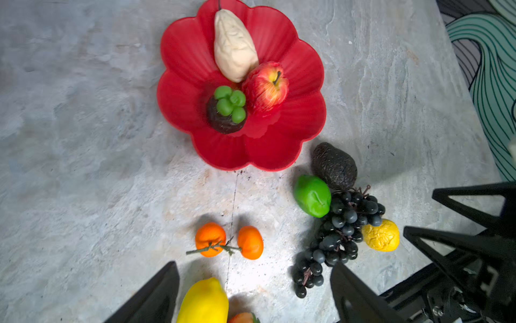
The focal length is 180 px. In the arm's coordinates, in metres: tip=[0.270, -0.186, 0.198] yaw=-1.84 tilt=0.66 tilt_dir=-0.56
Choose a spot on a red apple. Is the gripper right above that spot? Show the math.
Red apple: at (266, 84)
Spot straight below the gripper: (225, 223)
Error right in the image ≈ 0.046 m
Error up in the image ≈ 0.178 m
Image right, in the arm's axes = (cos(yaw), sin(yaw)) = (cos(-1.84), sin(-1.84)) = (-0.266, -0.964)
Image up, in the arm's axes = (-sin(yaw), cos(yaw)) = (0.964, -0.266)
Move = error right × image right + error up × image up = 0.046 × (-0.266, -0.964) + 0.178 × (0.964, -0.266) = (0.159, -0.092) m
Goal = tip + move = (0.270, -0.186) + (0.159, -0.092) = (0.429, -0.278) m
Length of the move = √(0.159² + (-0.092)²) = 0.184 m
Lined up (within 0.02 m)? 0.184 ≥ 0.02, so no
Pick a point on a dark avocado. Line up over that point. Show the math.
Dark avocado: at (334, 166)
Spot straight below the gripper: (225, 223)
Error right in the image ≈ 0.162 m
Error up in the image ≈ 0.080 m
Image right, in the arm's axes = (cos(yaw), sin(yaw)) = (cos(-1.84), sin(-1.84)) = (-0.266, -0.964)
Image up, in the arm's axes = (-sin(yaw), cos(yaw)) = (0.964, -0.266)
Move = error right × image right + error up × image up = 0.162 × (-0.266, -0.964) + 0.080 × (0.964, -0.266) = (0.034, -0.177) m
Goal = tip + move = (0.270, -0.186) + (0.034, -0.177) = (0.304, -0.363) m
Length of the move = √(0.034² + (-0.177)²) = 0.180 m
Lined up already (within 0.02 m)? 0.180 ≥ 0.02, so no
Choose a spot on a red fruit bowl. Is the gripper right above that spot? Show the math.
Red fruit bowl: at (266, 145)
Spot straight below the gripper: (225, 223)
Error right in the image ≈ 0.062 m
Error up in the image ≈ 0.114 m
Image right, in the arm's axes = (cos(yaw), sin(yaw)) = (cos(-1.84), sin(-1.84)) = (-0.266, -0.964)
Image up, in the arm's axes = (-sin(yaw), cos(yaw)) = (0.964, -0.266)
Move = error right × image right + error up × image up = 0.062 × (-0.266, -0.964) + 0.114 × (0.964, -0.266) = (0.093, -0.090) m
Goal = tip + move = (0.270, -0.186) + (0.093, -0.090) = (0.363, -0.276) m
Length of the move = √(0.093² + (-0.090)²) = 0.129 m
Lined up (within 0.02 m)? 0.129 ≥ 0.02, so no
